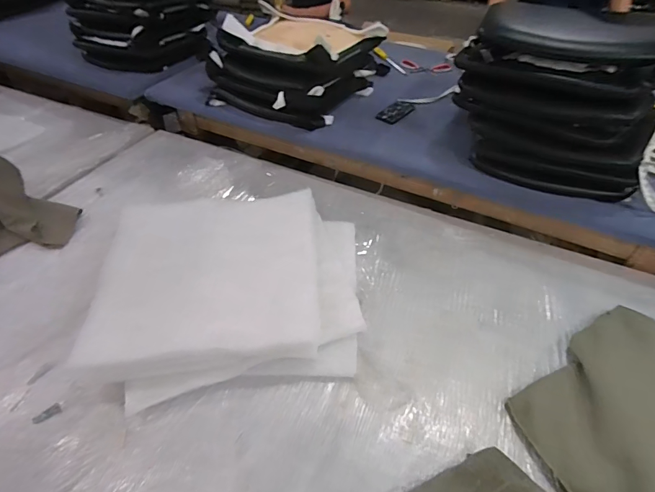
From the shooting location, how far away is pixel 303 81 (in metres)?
1.27

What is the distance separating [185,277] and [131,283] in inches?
4.82

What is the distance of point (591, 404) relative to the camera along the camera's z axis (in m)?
0.77

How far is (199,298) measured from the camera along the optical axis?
933 millimetres

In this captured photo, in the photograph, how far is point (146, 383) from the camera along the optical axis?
826mm

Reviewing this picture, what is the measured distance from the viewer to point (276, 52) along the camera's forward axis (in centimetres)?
127.3

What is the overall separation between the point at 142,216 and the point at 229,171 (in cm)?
40.4

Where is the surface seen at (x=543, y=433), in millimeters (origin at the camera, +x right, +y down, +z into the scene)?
(417, 364, 754)

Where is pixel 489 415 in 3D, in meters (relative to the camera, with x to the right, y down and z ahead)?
(0.335, 0.351, 0.804)

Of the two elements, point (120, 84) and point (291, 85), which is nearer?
point (291, 85)

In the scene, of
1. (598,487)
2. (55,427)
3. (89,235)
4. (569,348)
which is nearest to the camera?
(598,487)

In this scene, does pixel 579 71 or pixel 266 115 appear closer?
pixel 579 71

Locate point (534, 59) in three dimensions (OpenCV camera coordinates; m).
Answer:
(0.506, -0.455, 0.951)

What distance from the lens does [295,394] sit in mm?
837

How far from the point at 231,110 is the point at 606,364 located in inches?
54.74

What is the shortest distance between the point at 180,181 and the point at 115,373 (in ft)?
2.25

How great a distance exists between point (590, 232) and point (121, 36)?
1.81 m

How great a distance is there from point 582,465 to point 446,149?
0.89 meters

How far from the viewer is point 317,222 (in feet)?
3.73

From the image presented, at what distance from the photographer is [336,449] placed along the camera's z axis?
761mm

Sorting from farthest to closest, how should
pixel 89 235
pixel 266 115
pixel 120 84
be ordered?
pixel 120 84, pixel 266 115, pixel 89 235

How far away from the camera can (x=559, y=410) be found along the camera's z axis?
775mm

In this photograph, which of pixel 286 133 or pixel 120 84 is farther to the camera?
pixel 120 84
